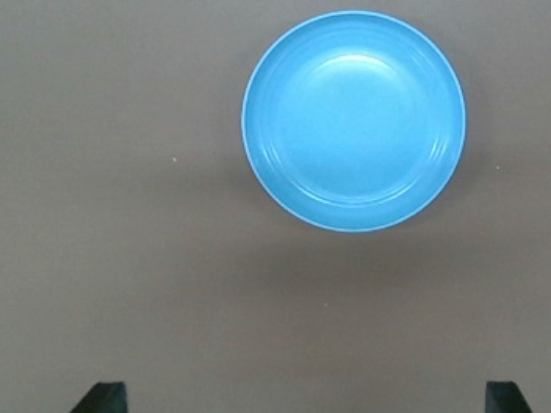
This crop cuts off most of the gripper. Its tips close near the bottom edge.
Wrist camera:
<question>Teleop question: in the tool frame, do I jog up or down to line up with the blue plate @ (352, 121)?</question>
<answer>Up</answer>
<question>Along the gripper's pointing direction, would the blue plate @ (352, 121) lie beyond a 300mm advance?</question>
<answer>Yes</answer>
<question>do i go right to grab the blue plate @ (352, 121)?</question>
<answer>Yes</answer>
